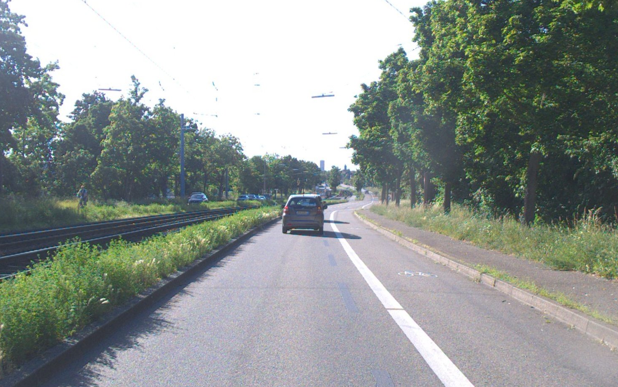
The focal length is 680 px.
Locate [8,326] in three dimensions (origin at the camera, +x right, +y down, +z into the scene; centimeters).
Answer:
(-235, 99, 531)

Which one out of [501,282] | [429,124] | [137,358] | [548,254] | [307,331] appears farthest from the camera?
[429,124]

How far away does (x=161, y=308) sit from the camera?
29.6ft

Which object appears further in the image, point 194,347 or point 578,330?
point 578,330

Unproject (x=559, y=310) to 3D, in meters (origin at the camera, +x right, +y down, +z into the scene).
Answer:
(3.39, 1.51, 9.18)

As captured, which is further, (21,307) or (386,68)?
(386,68)

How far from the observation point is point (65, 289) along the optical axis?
7.01m

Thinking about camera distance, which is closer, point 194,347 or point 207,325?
point 194,347

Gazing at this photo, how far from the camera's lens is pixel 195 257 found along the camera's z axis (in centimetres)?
1383

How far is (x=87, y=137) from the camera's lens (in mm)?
76974

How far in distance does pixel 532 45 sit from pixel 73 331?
1426 cm

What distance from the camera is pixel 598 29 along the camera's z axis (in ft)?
56.1

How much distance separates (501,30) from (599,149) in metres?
7.65

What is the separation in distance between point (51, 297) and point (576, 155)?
24.0 metres

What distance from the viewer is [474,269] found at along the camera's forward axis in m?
13.9

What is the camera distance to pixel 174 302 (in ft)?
31.1

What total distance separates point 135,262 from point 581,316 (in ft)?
18.8

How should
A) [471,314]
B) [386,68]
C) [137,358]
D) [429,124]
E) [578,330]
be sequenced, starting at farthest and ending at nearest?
[386,68], [429,124], [471,314], [578,330], [137,358]

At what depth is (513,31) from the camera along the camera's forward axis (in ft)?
57.2

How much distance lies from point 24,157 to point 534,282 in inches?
2250

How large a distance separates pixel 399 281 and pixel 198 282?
3.57 metres

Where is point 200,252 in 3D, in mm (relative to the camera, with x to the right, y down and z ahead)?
(-2318, 1192, 14500)

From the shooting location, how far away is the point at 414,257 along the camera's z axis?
1766 cm
